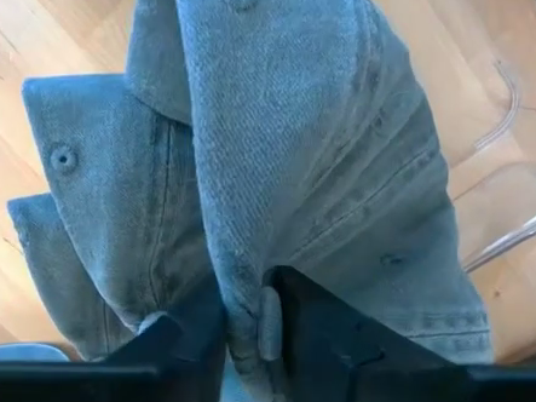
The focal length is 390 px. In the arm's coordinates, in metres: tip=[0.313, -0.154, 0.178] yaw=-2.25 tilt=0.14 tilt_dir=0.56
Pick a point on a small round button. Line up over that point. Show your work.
Small round button: at (63, 159)
Going straight down, the gripper lands at: (255, 284)
Error right in the image ≈ -0.067 m
Error up in the image ≈ 0.031 m
Image right, in the arm's axes = (cos(yaw), sin(yaw)) = (cos(-2.25), sin(-2.25)) = (-0.628, -0.778)
Image up, in the arm's axes = (-sin(yaw), cos(yaw)) = (0.778, -0.628)
Move = error right · image right + error up · image up = -0.067 · (-0.628, -0.778) + 0.031 · (0.778, -0.628) = (0.066, 0.033) m
New position = tip + move = (0.313, -0.154) + (0.066, 0.033) = (0.379, -0.121) m
Distance to move = √(0.066² + 0.033²) = 0.074 m
Lined up already (within 0.02 m)? 0.074 ≥ 0.02, so no
